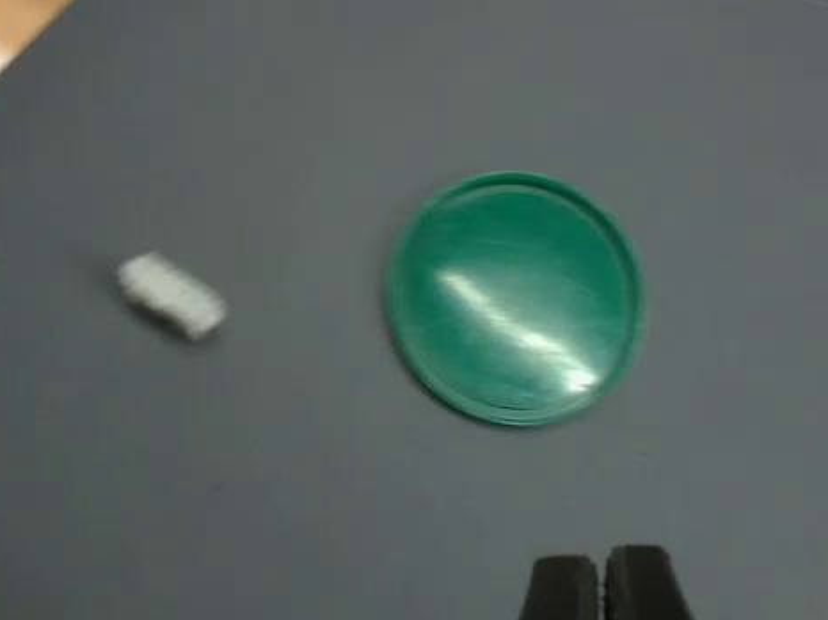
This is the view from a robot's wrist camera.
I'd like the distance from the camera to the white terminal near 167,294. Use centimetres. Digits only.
34
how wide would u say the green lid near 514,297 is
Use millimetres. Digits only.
89
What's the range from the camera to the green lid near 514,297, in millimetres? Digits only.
369
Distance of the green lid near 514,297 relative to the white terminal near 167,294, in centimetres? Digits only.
11
